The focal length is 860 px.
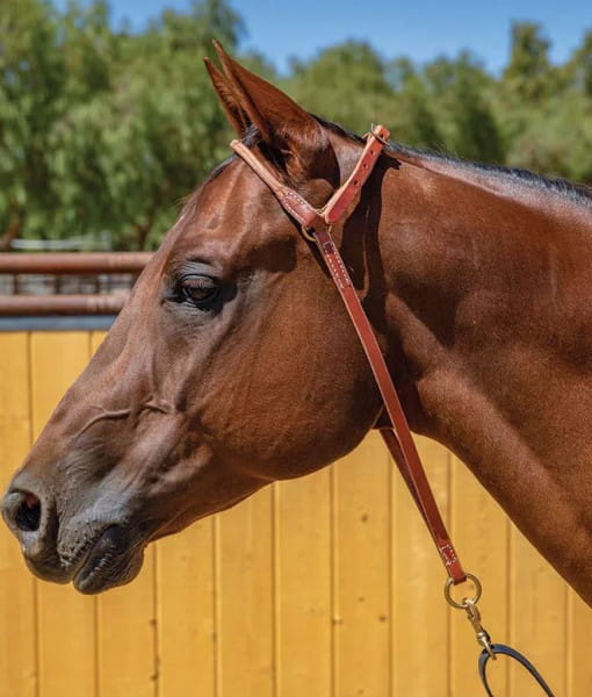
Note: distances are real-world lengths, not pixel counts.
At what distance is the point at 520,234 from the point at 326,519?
156 centimetres

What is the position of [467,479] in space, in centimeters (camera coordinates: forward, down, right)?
(289, 44, 58)

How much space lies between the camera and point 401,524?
9.43 feet

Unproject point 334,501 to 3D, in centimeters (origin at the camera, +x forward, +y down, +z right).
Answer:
(285, 51, 13)

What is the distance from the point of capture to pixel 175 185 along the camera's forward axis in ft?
64.7

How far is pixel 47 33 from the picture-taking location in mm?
18516

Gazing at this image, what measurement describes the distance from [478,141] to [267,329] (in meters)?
25.2

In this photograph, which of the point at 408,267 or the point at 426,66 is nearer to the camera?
the point at 408,267

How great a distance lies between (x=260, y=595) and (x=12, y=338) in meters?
1.15

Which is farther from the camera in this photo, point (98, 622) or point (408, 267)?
point (98, 622)

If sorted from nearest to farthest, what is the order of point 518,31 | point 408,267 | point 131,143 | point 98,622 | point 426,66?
point 408,267 < point 98,622 < point 131,143 < point 426,66 < point 518,31

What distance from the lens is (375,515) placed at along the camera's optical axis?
9.39 ft

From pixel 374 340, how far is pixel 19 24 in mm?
19217

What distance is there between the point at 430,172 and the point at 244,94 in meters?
0.37

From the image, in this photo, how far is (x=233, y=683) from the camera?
2.82m

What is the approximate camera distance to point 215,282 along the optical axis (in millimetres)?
1509

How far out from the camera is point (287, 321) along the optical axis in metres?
1.50

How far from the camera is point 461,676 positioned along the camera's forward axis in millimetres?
2941

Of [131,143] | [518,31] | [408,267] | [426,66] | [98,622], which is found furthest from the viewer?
[518,31]

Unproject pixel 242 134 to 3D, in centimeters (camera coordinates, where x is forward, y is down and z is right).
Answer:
(163, -41, -10)

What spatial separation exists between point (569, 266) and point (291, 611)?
5.71 feet

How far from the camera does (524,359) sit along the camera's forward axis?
1.50m
